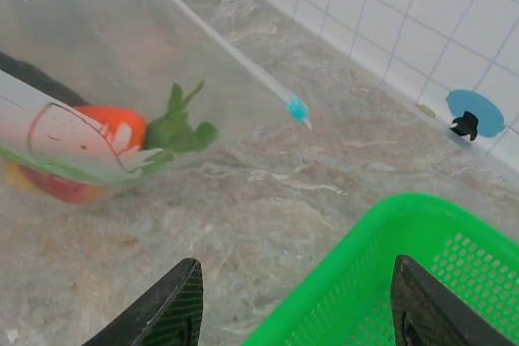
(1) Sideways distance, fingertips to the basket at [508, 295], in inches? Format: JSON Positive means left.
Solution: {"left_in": -7.5}
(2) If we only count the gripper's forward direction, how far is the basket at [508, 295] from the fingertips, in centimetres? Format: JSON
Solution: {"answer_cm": 18.3}
